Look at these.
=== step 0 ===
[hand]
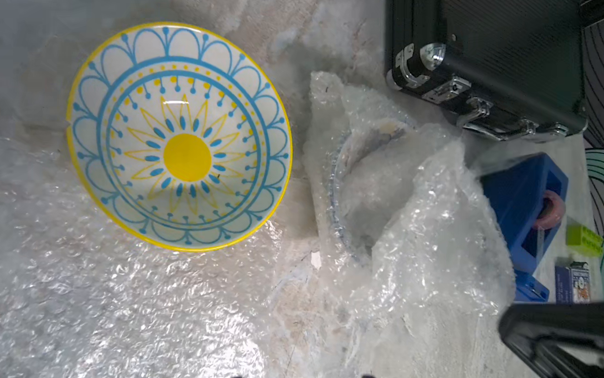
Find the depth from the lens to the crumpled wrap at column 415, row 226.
I'd estimate 0.217 m.
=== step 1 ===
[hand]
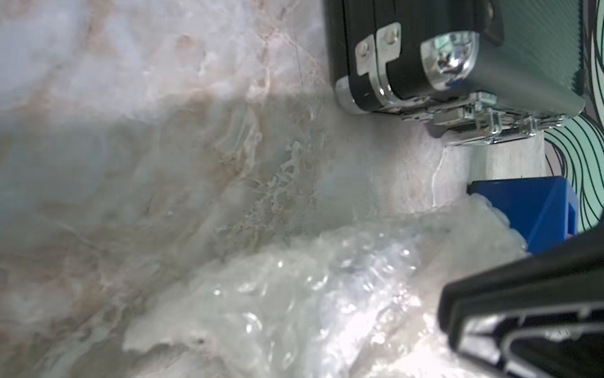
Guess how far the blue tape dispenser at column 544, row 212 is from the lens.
Around 0.225 m.
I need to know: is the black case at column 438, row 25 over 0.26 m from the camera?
no
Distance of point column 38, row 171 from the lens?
It's 0.086 m away.
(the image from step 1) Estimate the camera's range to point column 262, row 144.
0.134 m or so.
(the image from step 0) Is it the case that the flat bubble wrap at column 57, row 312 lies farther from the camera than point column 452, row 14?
no
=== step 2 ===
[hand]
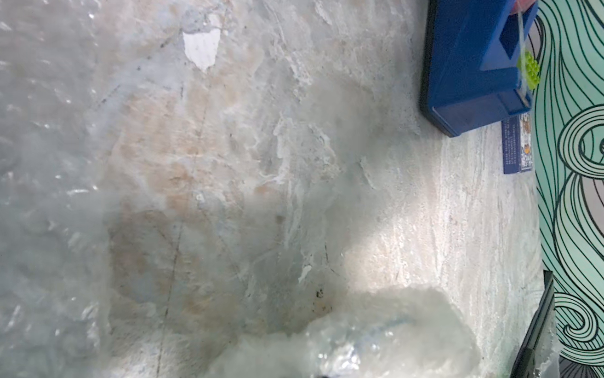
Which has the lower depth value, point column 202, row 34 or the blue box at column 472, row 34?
The nearer one is point column 202, row 34.
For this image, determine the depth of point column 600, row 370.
Looks like 0.612 m.
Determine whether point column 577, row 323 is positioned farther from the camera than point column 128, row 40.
yes
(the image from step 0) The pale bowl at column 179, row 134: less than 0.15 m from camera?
no
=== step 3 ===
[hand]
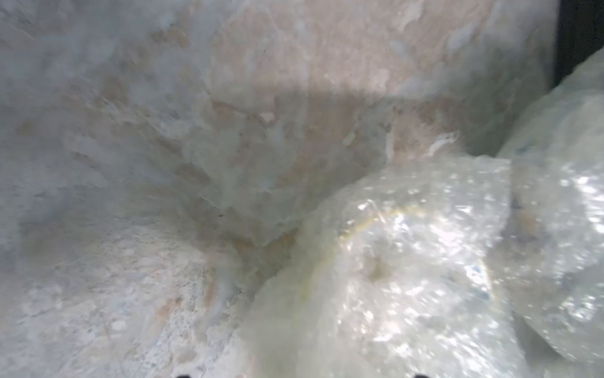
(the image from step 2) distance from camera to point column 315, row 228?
I'd say 0.176 m.
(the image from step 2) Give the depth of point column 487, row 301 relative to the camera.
About 0.354 m from the camera.
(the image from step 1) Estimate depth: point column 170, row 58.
Its depth is about 0.111 m.
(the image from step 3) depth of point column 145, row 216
About 0.149 m.
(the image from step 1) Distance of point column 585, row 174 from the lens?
It's about 0.495 m away.
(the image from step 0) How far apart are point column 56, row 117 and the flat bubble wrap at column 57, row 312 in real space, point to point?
Roughly 0.112 m in a straight line.
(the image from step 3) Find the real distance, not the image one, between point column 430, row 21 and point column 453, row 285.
Roughly 0.183 m.
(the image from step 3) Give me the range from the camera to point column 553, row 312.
It's 0.170 m away.
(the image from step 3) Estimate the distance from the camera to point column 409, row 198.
It's about 0.131 m away.
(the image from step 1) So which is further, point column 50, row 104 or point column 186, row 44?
Point column 186, row 44 lies farther out.
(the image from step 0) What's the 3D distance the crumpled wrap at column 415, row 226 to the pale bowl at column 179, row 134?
Around 0.177 m.
